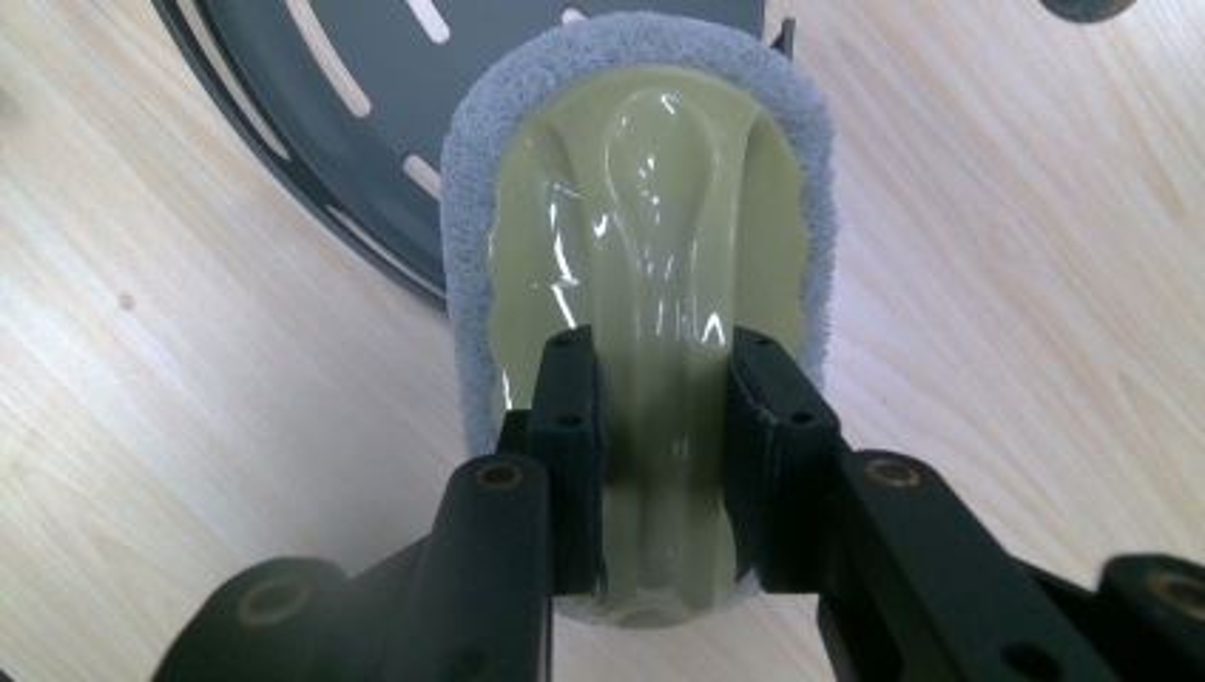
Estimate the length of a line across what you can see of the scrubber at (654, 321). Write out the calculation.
Actual size ≈ 8.4 cm
Edge pixels: (453, 321), (825, 321)
Size in the image = 825 − 453 = 372 px
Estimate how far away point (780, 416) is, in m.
0.077
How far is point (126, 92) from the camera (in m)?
0.229
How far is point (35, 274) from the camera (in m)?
0.237
